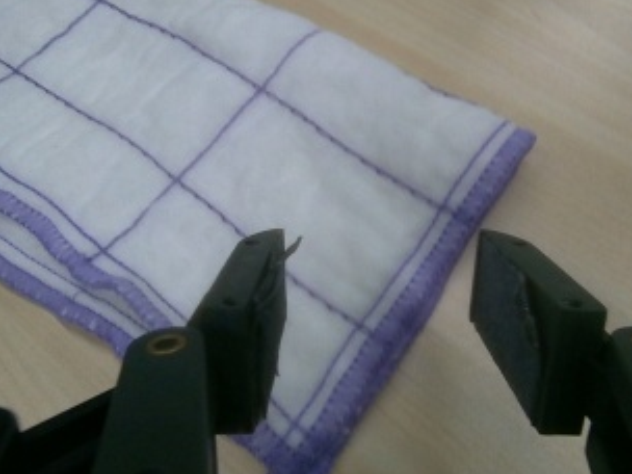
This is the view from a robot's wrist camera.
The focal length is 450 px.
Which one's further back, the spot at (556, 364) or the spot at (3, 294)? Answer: The spot at (3, 294)
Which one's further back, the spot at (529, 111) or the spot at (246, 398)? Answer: The spot at (529, 111)
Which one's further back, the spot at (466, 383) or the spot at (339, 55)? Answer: The spot at (339, 55)
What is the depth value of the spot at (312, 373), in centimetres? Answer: Approximately 13.4 centimetres
